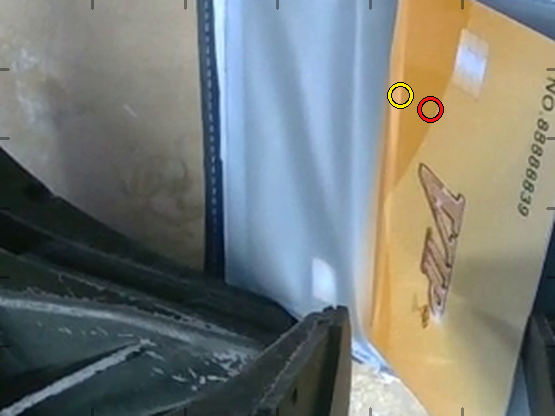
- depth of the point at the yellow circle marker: 16 centimetres
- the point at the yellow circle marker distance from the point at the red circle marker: 1 centimetre
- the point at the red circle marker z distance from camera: 15 centimetres
